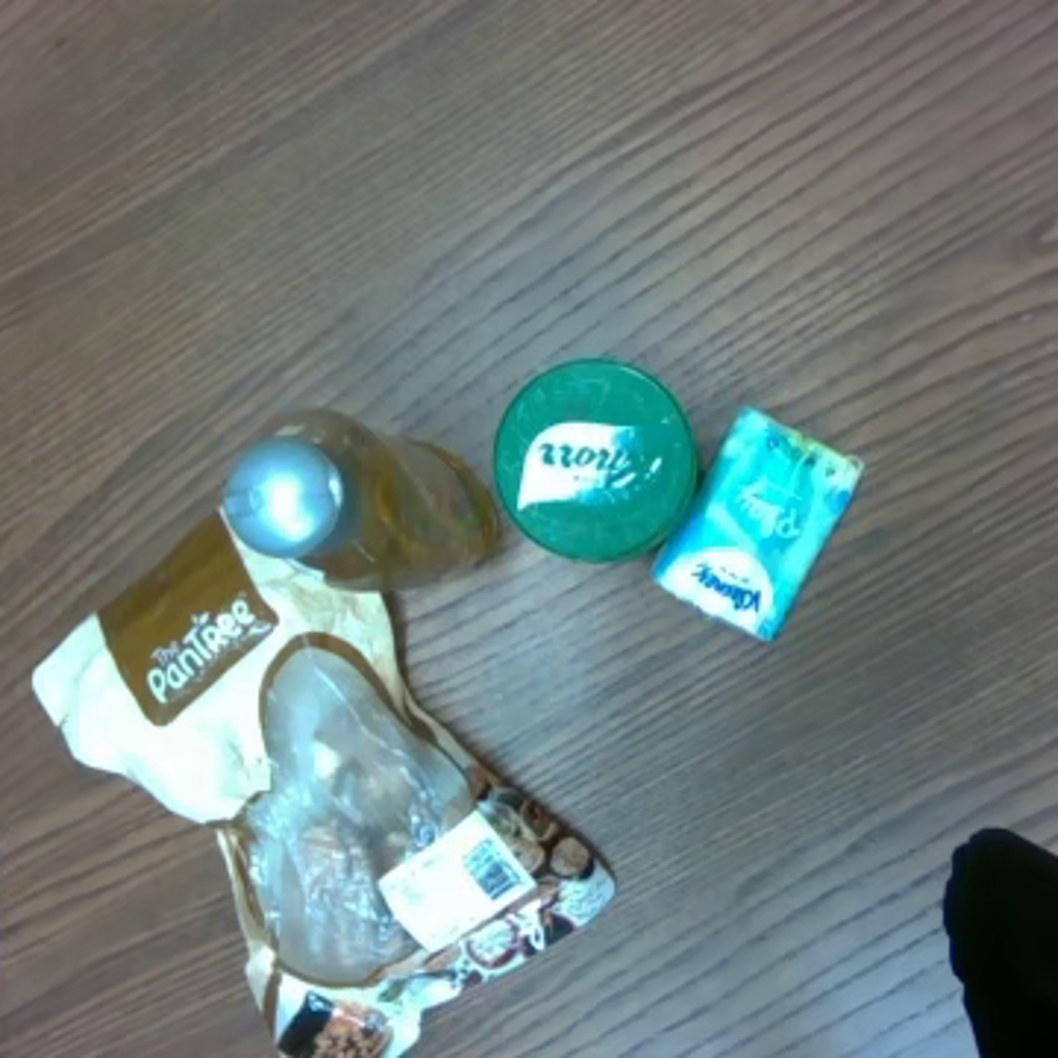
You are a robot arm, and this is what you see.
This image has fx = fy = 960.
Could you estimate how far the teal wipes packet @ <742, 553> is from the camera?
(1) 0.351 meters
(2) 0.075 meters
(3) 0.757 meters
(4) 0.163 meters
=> 1
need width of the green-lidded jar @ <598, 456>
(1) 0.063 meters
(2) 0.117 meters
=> 1
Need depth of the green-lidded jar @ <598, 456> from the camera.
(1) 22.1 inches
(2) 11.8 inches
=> 2
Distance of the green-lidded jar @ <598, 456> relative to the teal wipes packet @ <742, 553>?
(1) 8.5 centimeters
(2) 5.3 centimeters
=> 1
